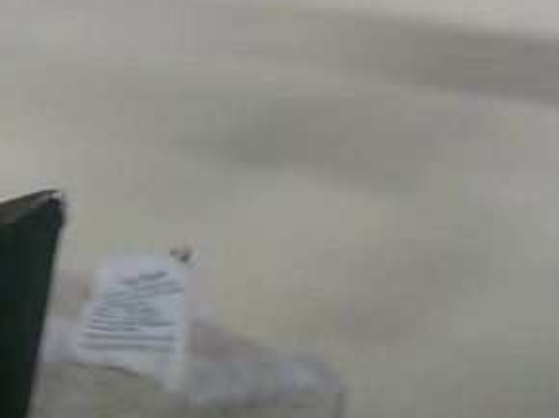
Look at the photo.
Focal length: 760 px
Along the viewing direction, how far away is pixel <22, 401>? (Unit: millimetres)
I'd estimate 86 millimetres.
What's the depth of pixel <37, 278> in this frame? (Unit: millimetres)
Roughly 93 millimetres.
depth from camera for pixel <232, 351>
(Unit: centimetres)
Maybe 20.0 centimetres.
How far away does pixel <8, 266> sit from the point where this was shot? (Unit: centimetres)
Estimated at 8.1 centimetres.
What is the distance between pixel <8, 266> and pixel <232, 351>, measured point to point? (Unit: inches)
Around 4.9 inches, point to point.
